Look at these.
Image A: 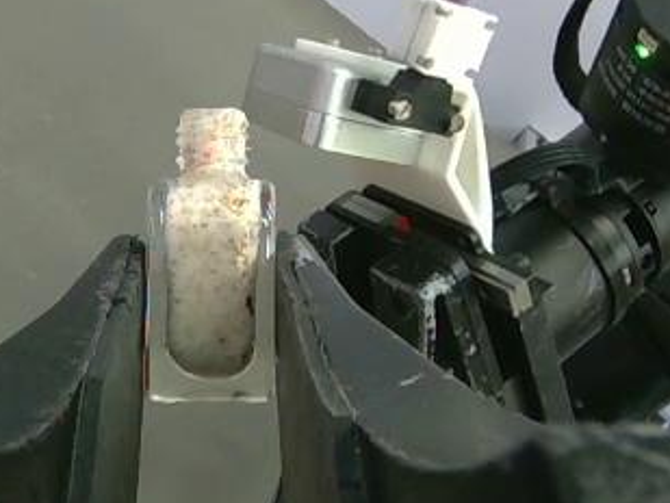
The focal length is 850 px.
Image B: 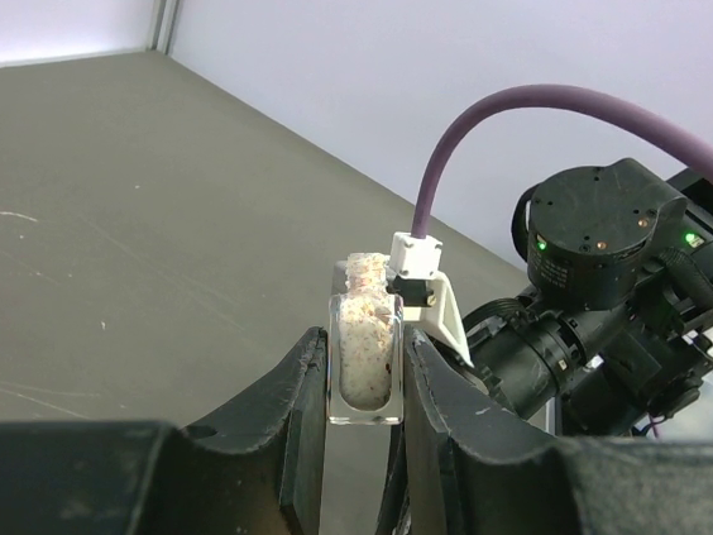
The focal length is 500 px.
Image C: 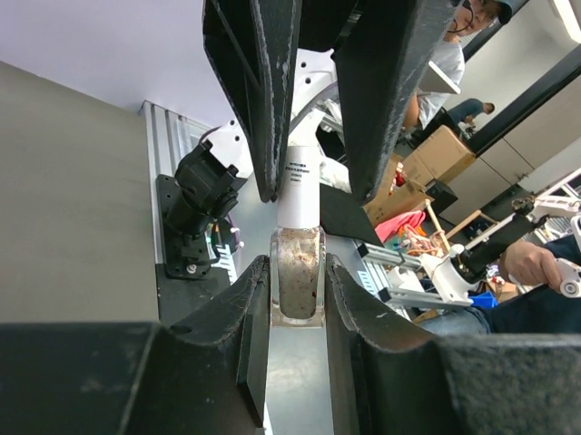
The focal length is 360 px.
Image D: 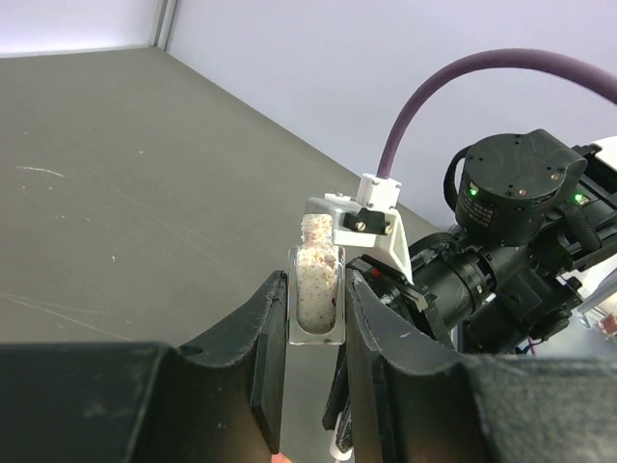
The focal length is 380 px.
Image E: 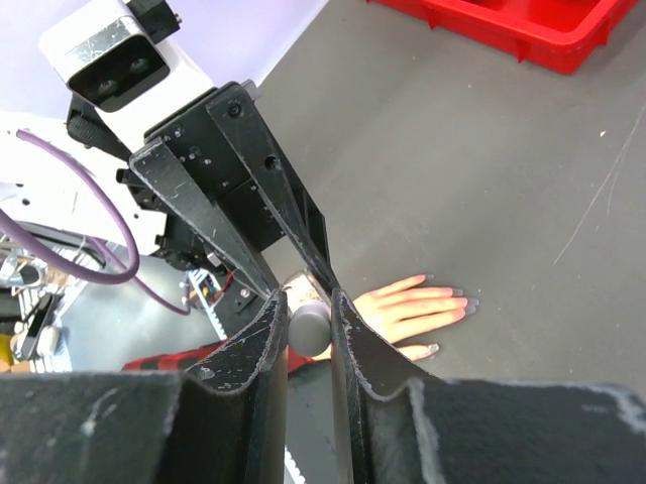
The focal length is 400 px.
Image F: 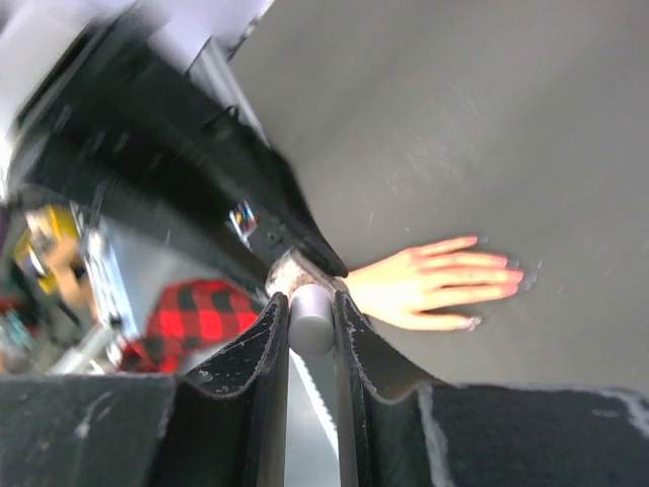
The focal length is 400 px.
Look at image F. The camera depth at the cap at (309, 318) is 124 millimetres.
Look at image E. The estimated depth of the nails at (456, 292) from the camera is 448 millimetres.
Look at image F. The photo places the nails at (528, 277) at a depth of 380 millimetres.
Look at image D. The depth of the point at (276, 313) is 105 millimetres.
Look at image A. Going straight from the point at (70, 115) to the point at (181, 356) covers 330 millimetres.
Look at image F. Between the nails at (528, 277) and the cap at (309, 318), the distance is 325 millimetres.
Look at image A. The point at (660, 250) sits 292 millimetres from the camera.
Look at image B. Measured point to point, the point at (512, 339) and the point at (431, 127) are 511 millimetres apart.
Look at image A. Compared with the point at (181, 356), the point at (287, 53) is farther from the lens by 101 millimetres.
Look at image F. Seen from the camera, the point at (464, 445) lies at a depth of 31 millimetres.
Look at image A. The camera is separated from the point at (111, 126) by 442 millimetres.
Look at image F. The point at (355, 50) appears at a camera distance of 519 millimetres.
